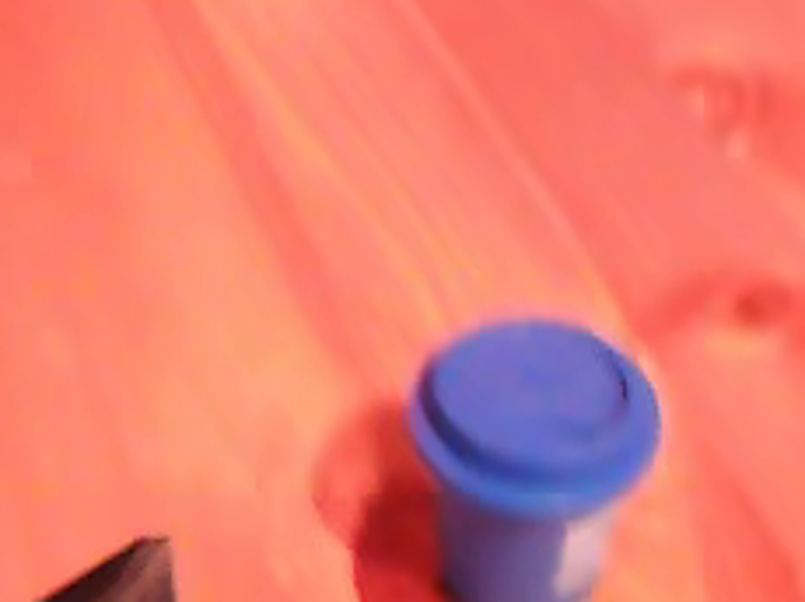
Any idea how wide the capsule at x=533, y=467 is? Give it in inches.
roughly 1.3 inches

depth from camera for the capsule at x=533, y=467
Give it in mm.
roughly 213 millimetres

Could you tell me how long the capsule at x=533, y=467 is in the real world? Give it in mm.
roughly 48 millimetres

